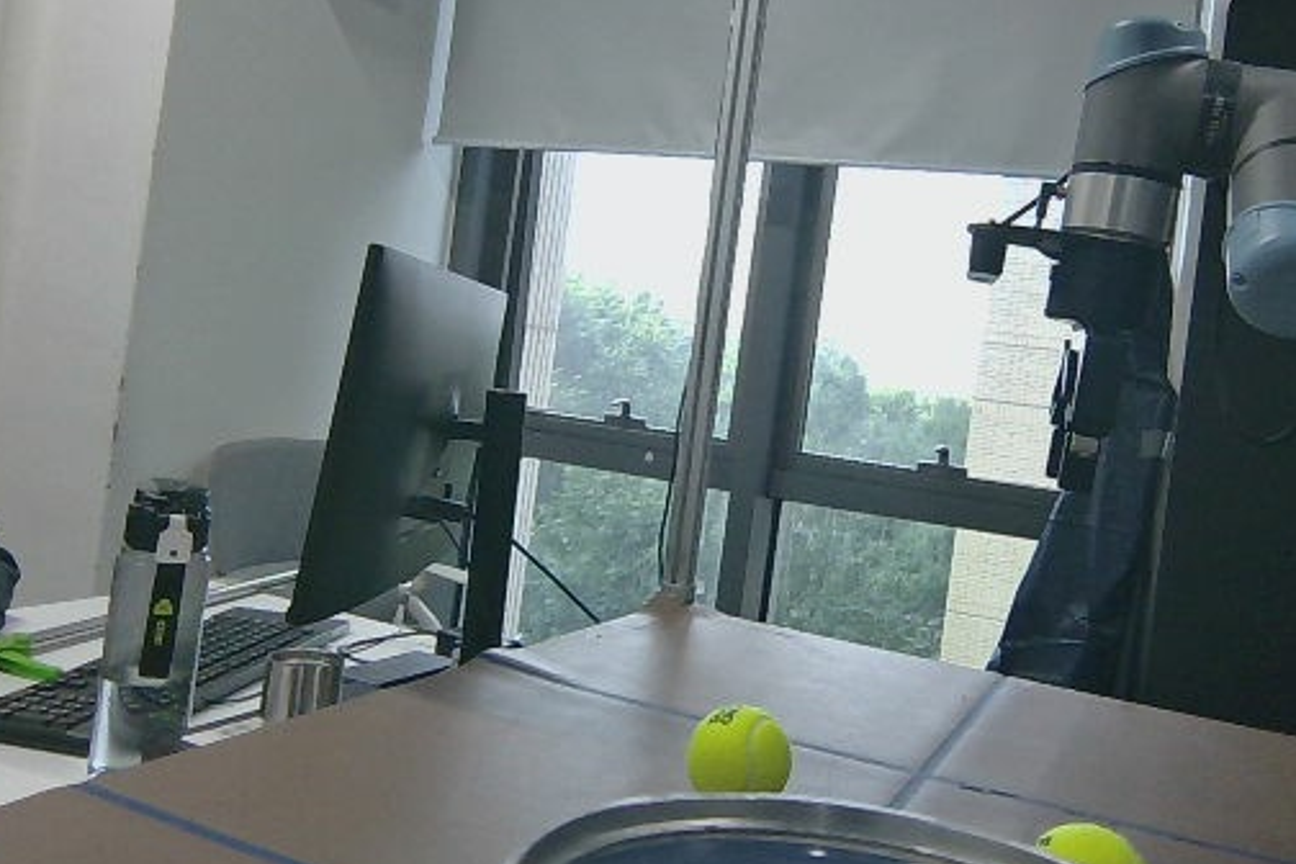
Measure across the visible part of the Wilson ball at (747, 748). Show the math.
Actual size ≈ 6.1 cm
Edge pixels: (690, 748), (788, 748)
Size in pixels = 788 - 690 = 98 px
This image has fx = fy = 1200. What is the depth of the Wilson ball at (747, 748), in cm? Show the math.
Depth = focal length · actual size / size in pixels = 1200 · 6.1 / 98 = 74.7 cm
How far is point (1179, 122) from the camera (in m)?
0.784
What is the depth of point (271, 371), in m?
2.495
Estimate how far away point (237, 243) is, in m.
2.367
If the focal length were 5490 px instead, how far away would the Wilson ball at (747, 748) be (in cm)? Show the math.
Depth = focal length · actual size / size in pixels = 5490 · 6.1 / 98 = 341.7 cm
